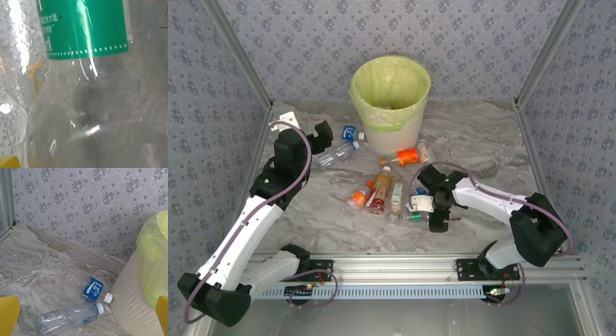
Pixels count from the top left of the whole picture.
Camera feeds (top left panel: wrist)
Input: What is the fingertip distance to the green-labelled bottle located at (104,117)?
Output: The separation between the fingertips and the green-labelled bottle located at (104,117) measures 3.1cm.
